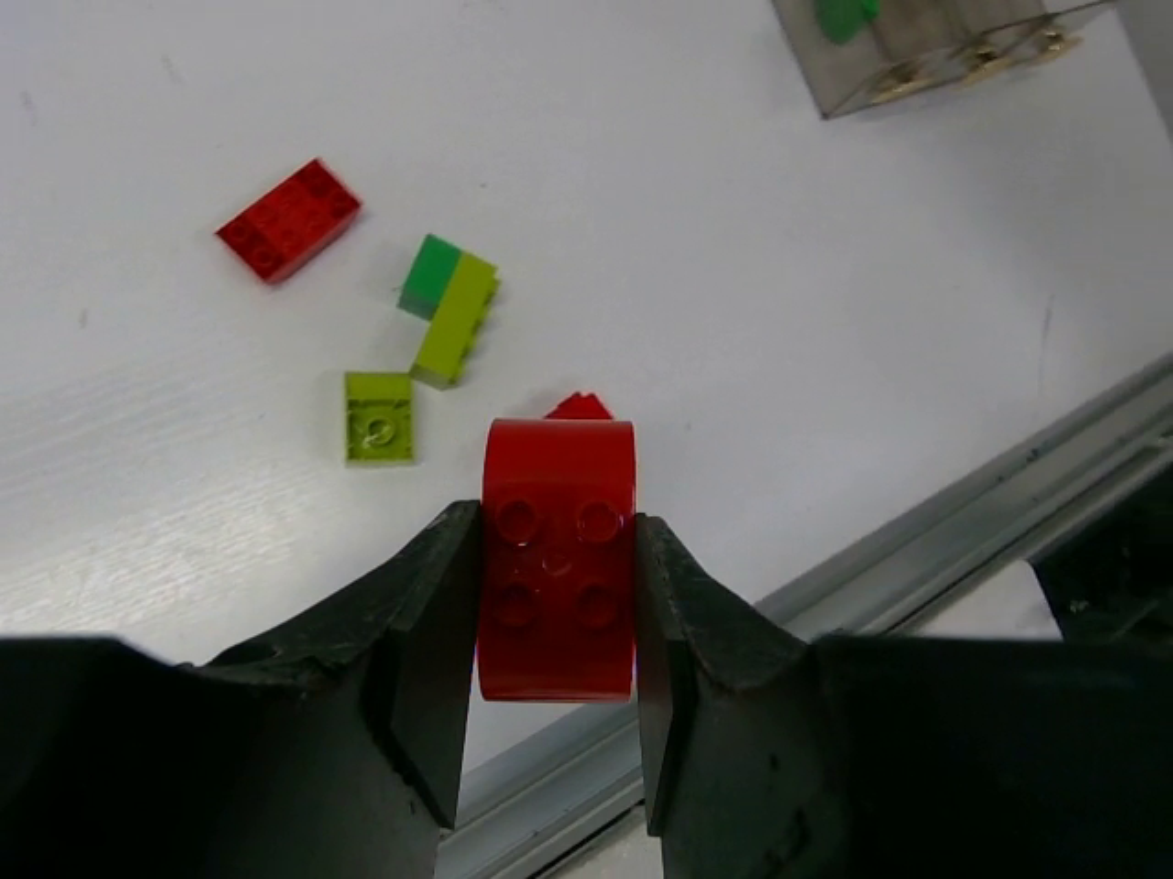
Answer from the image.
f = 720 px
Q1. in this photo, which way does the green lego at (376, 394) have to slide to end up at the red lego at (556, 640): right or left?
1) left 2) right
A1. 2

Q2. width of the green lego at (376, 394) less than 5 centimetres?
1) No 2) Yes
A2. 2

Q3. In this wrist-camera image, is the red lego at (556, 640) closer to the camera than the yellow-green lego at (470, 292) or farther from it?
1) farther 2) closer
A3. 2

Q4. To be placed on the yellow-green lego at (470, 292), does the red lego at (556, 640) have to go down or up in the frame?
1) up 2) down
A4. 1

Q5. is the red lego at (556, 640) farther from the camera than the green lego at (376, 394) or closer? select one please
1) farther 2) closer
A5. 2

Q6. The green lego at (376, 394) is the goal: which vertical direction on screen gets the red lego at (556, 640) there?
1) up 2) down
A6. 1

